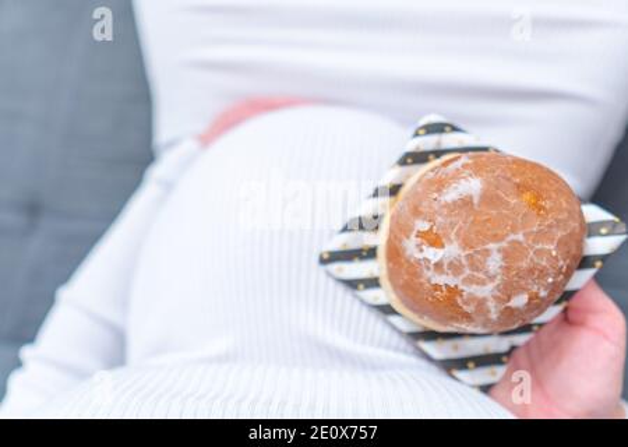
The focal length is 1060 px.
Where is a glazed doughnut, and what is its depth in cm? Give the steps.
Pixel: (480, 243)
Edges: (380, 277), (581, 210)
Span in pixels = √((581 − 380)² + (277 − 210)²) = 212 px
Actual span ≈ 9.3 cm
Depth = focal length × actual span ÷ span in pixels = 1060 × 9.3 ÷ 212 = 46.5 cm
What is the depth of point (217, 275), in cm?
56.3
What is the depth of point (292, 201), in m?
0.562
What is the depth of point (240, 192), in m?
0.572
